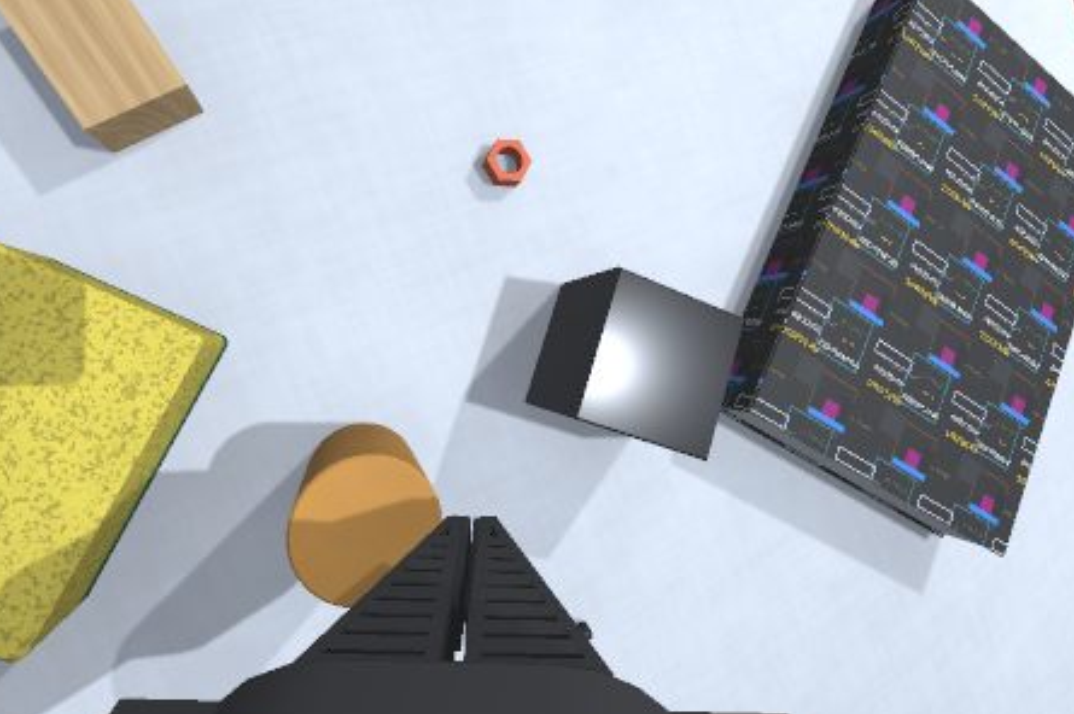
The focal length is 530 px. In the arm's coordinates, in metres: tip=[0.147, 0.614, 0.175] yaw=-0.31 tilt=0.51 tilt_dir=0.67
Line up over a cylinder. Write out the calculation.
Cylinder: pixel (358, 512)
Going straight down, the gripper lands at: (428, 467)
Error right in the picture ~ -0.027 m
Error up in the picture ~ 0.003 m
Picture right, in the arm's axes = (cos(yaw), sin(yaw)) = (cos(-0.31), sin(-0.31)) = (0.952, -0.305)
Picture up, in the arm's axes = (-sin(yaw), cos(yaw)) = (0.305, 0.952)
Move = error right * picture right + error up * picture up = -0.027 * (0.952, -0.305) + 0.003 * (0.305, 0.952) = (-0.025, 0.011) m
Target = tip + move = (0.147, 0.614) + (-0.025, 0.011) = (0.122, 0.625) m
Length of the move = sqrt((-0.025)**2 + 0.011**2) = 0.027 m
Lined up before the move (within 0.02 m)? 0.027 >= 0.02, so no
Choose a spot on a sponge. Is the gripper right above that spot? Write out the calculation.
Sponge: pixel (25, 442)
Going straight down, the gripper lands at: (428, 467)
Error right in the picture ~ -0.110 m
Error up in the picture ~ 0.019 m
Picture right, in the arm's axes = (cos(yaw), sin(yaw)) = (cos(-0.31), sin(-0.31)) = (0.952, -0.305)
Picture up, in the arm's axes = (-sin(yaw), cos(yaw)) = (0.305, 0.952)
Move = error right * picture right + error up * picture up = -0.110 * (0.952, -0.305) + 0.019 * (0.305, 0.952) = (-0.099, 0.052) m
Target = tip + move = (0.147, 0.614) + (-0.099, 0.052) = (0.048, 0.666) m
Length of the move = sqrt((-0.099)**2 + 0.052**2) = 0.112 m
Lined up (within 0.02 m)? 0.112 >= 0.02, so no
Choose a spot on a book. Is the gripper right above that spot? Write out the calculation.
Book: pixel (930, 268)
Going straight down, the gripper lands at: (428, 467)
Error right in the picture ~ 0.224 m
Error up in the picture ~ 0.085 m
Picture right, in the arm's axes = (cos(yaw), sin(yaw)) = (cos(-0.31), sin(-0.31)) = (0.952, -0.305)
Picture up, in the arm's axes = (-sin(yaw), cos(yaw)) = (0.305, 0.952)
Move = error right * picture right + error up * picture up = 0.224 * (0.952, -0.305) + 0.085 * (0.305, 0.952) = (0.239, 0.013) m
Target = tip + move = (0.147, 0.614) + (0.239, 0.013) = (0.386, 0.627) m
Length of the move = sqrt(0.239**2 + 0.013**2) = 0.239 m
Lined up (within 0.02 m)? 0.239 >= 0.02, so no
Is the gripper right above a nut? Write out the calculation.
Nut: pixel (515, 155)
Going straight down, the gripper lands at: (428, 467)
Error right in the picture ~ 0.032 m
Error up in the picture ~ 0.124 m
Picture right, in the arm's axes = (cos(yaw), sin(yaw)) = (cos(-0.31), sin(-0.31)) = (0.952, -0.305)
Picture up, in the arm's axes = (-sin(yaw), cos(yaw)) = (0.305, 0.952)
Move = error right * picture right + error up * picture up = 0.032 * (0.952, -0.305) + 0.124 * (0.305, 0.952) = (0.068, 0.108) m
Target = tip + move = (0.147, 0.614) + (0.068, 0.108) = (0.215, 0.722) m
Length of the move = sqrt(0.068**2 + 0.108**2) = 0.128 m
Lined up (within 0.02 m)? 0.128 >= 0.02, so no
